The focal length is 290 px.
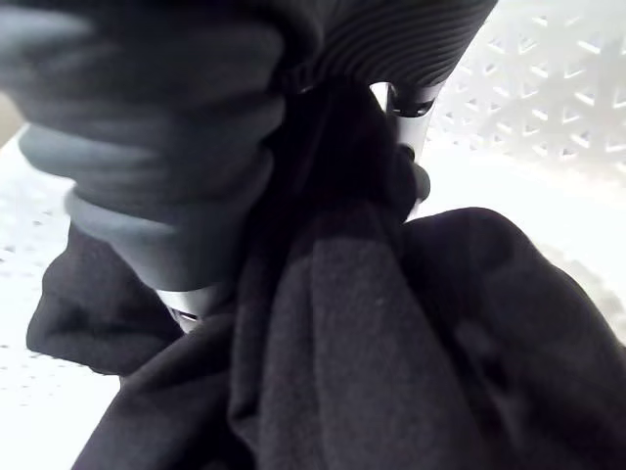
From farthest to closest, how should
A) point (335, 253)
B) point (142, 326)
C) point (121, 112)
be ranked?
point (142, 326) → point (335, 253) → point (121, 112)

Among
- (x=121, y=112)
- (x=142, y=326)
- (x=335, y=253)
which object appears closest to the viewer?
(x=121, y=112)

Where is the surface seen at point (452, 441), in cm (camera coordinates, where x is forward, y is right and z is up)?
(4.5, 2.2, -3.0)

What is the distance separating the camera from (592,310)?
71 millimetres

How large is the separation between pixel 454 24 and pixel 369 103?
0.03 metres

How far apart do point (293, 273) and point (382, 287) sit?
0.02 m

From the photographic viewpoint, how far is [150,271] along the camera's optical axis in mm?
67

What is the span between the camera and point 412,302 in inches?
2.38

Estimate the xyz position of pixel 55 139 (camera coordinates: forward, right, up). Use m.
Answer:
(0.047, -0.039, 0.017)

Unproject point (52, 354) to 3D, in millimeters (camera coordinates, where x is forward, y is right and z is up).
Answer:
(110, -94, -41)

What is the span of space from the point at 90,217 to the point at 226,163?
0.03 meters

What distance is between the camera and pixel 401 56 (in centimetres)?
7.6

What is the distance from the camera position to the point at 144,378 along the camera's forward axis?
2.54 inches

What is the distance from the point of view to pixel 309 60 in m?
0.06

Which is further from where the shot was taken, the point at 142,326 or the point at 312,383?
the point at 142,326

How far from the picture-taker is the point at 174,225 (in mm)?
59

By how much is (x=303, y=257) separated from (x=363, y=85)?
0.165ft

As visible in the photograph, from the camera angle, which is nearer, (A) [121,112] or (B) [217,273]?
(A) [121,112]

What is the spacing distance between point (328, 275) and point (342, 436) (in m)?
0.03

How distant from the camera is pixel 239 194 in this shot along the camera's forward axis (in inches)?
2.39

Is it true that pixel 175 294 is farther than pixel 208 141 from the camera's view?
Yes

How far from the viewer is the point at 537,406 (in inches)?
2.33
